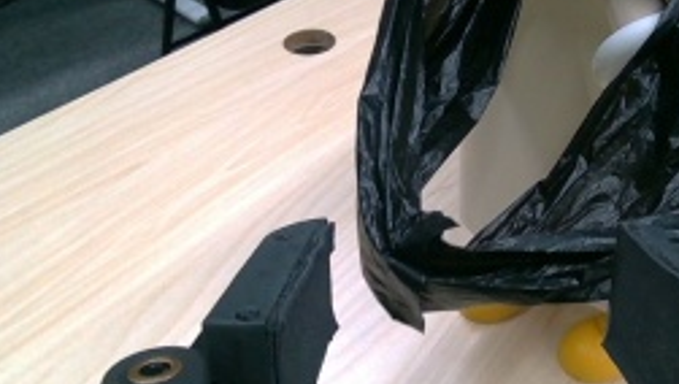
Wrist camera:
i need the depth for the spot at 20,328 35.7 cm.
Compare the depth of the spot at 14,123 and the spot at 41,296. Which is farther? The spot at 14,123.
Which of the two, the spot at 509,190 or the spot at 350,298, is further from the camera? The spot at 350,298.
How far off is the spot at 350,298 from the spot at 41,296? 18.4 cm.
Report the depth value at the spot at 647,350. 8.1 cm.
